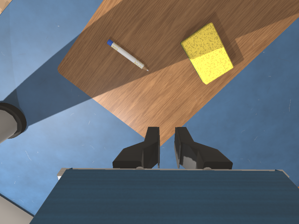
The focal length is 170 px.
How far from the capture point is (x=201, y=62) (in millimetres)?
354

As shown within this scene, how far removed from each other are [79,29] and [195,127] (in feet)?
1.14

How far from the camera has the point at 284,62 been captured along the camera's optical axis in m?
0.38

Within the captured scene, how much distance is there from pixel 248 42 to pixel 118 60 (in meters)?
0.28

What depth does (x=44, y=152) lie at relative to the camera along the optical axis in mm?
480

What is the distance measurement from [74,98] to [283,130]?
539mm

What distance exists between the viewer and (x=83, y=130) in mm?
453

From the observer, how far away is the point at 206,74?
14.31 inches

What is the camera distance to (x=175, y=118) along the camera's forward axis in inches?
17.21

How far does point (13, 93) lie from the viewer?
419mm

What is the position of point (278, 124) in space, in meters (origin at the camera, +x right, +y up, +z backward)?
(0.334, -0.031, -0.439)

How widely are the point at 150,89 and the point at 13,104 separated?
0.33 m

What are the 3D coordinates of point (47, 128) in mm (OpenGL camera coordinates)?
(-259, -43, -452)

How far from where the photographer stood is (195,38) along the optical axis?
33.7cm

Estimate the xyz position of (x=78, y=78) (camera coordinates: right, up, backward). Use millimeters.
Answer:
(-161, 76, -402)

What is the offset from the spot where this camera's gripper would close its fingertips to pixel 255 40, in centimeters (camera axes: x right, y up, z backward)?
(21.5, 17.3, -22.8)

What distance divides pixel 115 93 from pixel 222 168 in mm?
351

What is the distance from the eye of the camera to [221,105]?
1.386 feet

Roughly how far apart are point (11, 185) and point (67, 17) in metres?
0.51
